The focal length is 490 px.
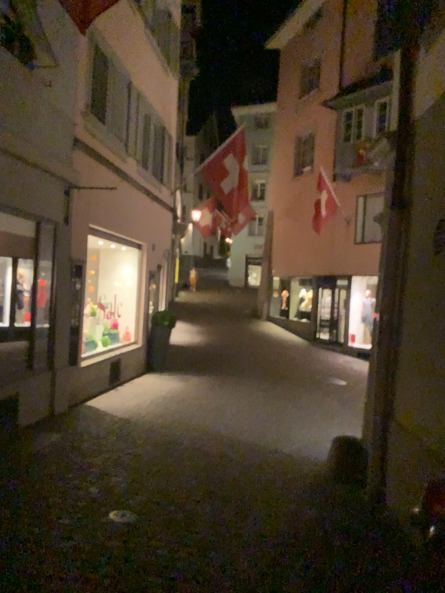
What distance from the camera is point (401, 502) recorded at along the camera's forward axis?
11.7 ft

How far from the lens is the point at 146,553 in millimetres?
3039

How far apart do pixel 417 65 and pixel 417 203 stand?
1199 millimetres

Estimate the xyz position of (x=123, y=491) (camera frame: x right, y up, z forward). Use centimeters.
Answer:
(-82, -166, 401)

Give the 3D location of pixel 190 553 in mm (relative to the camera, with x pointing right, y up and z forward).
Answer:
(-200, -1673, 3080)

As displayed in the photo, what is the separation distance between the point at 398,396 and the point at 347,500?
1.00 m

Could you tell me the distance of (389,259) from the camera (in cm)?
442

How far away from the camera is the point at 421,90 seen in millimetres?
4176

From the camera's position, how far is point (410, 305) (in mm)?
4148

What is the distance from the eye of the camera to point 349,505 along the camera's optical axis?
4.02 metres

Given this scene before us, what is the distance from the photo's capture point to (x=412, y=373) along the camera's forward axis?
3.97 metres

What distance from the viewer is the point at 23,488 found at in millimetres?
3809

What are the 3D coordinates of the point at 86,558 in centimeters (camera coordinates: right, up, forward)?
(-81, -160, 289)

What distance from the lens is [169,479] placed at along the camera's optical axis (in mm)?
4430
